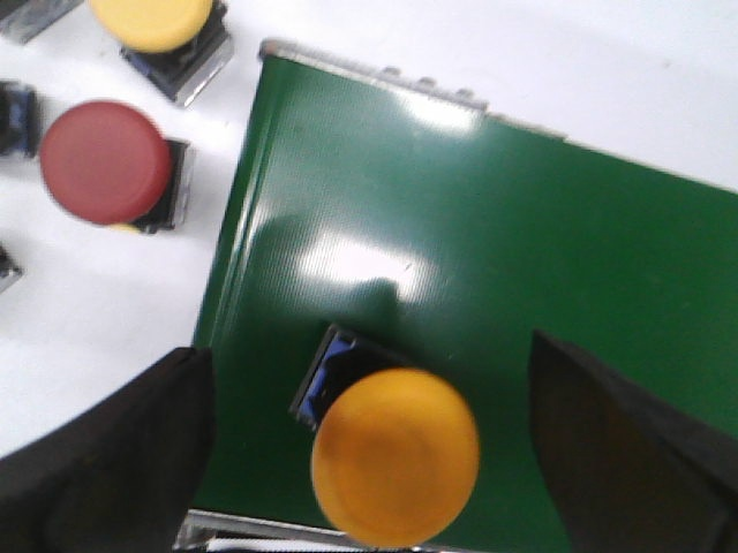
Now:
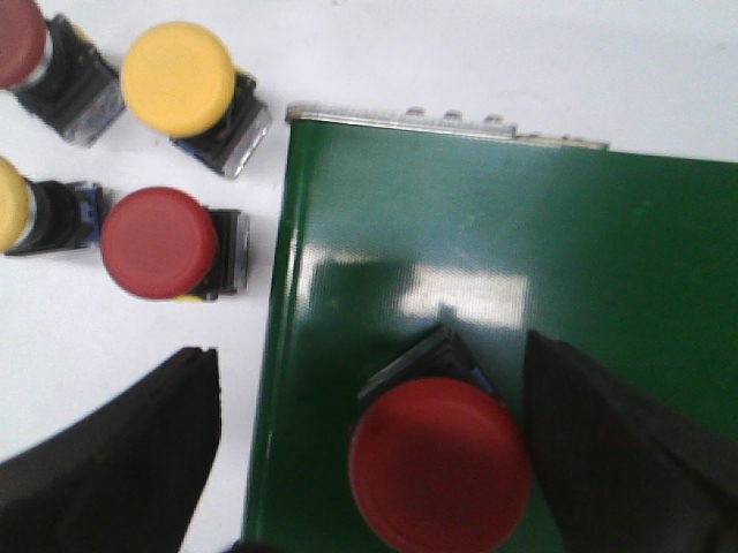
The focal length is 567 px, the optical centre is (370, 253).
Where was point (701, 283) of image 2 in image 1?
[625, 281]
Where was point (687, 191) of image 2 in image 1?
[628, 195]
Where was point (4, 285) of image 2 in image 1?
out of view
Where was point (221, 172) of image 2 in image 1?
[173, 98]
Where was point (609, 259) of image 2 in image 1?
[550, 248]
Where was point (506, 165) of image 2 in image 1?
[472, 143]
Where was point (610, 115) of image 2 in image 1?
[564, 110]
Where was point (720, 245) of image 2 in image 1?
[647, 249]
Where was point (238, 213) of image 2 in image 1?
[186, 146]
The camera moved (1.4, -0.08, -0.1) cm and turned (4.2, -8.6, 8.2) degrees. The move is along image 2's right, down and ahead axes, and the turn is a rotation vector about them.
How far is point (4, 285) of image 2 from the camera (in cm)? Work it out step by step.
Match in image 1: out of view, so can't triangulate
Depth by eye ≈ 26.9 cm
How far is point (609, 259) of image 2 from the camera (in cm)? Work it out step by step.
Match in image 1: (550, 248)
Lens distortion: small
Corrected for the turn = (550, 248) rotated by (-4.2, 8.6, -8.2) degrees = (649, 257)
Disparity in x = 649 − 609 = 40 px
Pixels from centre = 649 − 370 = 279 px
Depth = (focal length × move right − pixels from centre × move ahead) / disparity = (567 × 1.4 − 279 × (-0.1)) / 40 = (793.8 − (-27.9)) / 40 = 821.7 / 40 = 20.5 cm
